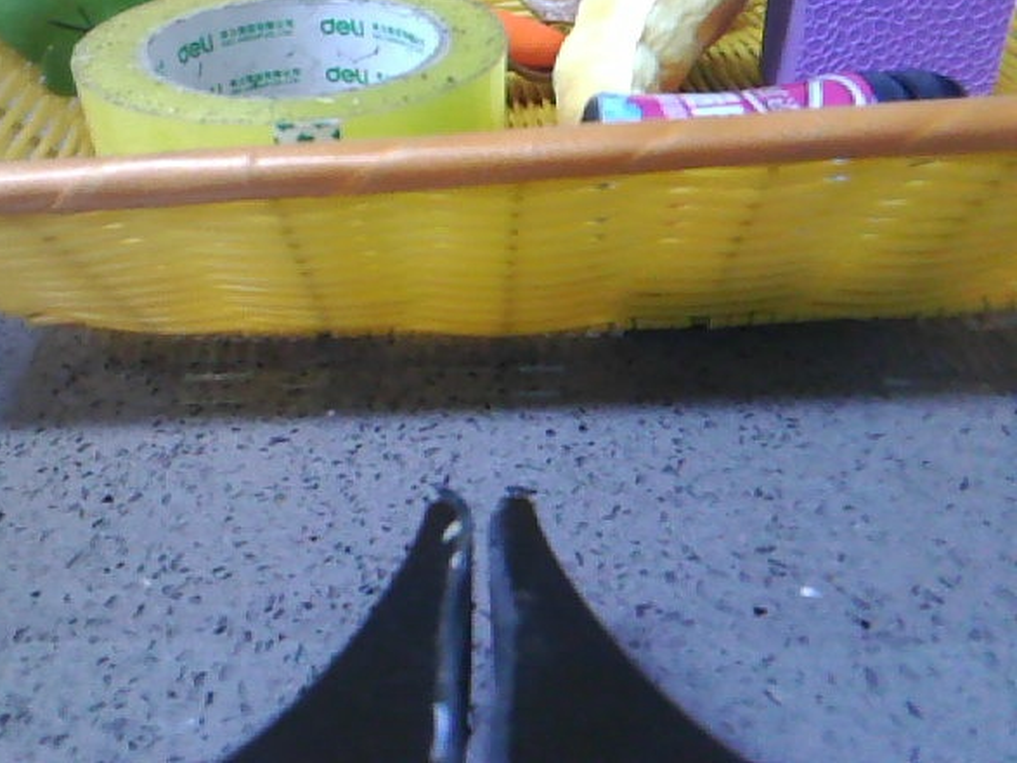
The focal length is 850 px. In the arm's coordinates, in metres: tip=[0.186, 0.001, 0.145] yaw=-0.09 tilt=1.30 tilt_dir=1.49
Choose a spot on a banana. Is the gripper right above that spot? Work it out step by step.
Banana: at (654, 19)
Going straight down, the gripper lands at: (486, 706)
Offset right in the image ≈ 0.064 m
Offset up in the image ≈ 0.198 m
Image right, in the arm's axes = (cos(yaw), sin(yaw)) = (cos(-0.09), sin(-0.09)) = (0.996, -0.090)
Image up, in the arm's axes = (-sin(yaw), cos(yaw)) = (0.090, 0.996)
Move = offset right × image right + offset up × image up = 0.064 × (0.996, -0.090) + 0.198 × (0.090, 0.996) = (0.082, 0.191) m
Goal = tip + move = (0.186, 0.001) + (0.082, 0.191) = (0.268, 0.192) m
Distance to move = √(0.082² + 0.191²) = 0.208 m
Lined up (within 0.02 m)? 0.208 ≥ 0.02, so no
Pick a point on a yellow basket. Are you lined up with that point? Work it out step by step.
Yellow basket: at (430, 262)
Going straight down, the gripper lands at: (486, 706)
Offset right in the image ≈ -0.006 m
Offset up in the image ≈ 0.070 m
Image right, in the arm's axes = (cos(yaw), sin(yaw)) = (cos(-0.09), sin(-0.09)) = (0.996, -0.090)
Image up, in the arm's axes = (-sin(yaw), cos(yaw)) = (0.090, 0.996)
Move = offset right × image right + offset up × image up = -0.006 × (0.996, -0.090) + 0.070 × (0.090, 0.996) = (0.000, 0.070) m
Goal = tip + move = (0.186, 0.001) + (0.000, 0.070) = (0.186, 0.071) m
Distance to move = √(0.000² + 0.070²) = 0.070 m
Lined up (within 0.02 m)? 0.070 ≥ 0.02, so no
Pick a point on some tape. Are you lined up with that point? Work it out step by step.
Tape: at (293, 61)
Going straight down, the gripper lands at: (486, 706)
Offset right in the image ≈ -0.050 m
Offset up in the image ≈ 0.190 m
Image right, in the arm's axes = (cos(yaw), sin(yaw)) = (cos(-0.09), sin(-0.09)) = (0.996, -0.090)
Image up, in the arm's axes = (-sin(yaw), cos(yaw)) = (0.090, 0.996)
Move = offset right × image right + offset up × image up = -0.050 × (0.996, -0.090) + 0.190 × (0.090, 0.996) = (-0.033, 0.194) m
Goal = tip + move = (0.186, 0.001) + (-0.033, 0.194) = (0.153, 0.195) m
Distance to move = √((-0.033)² + 0.194²) = 0.197 m
Lined up (within 0.02 m)? 0.197 ≥ 0.02, so no
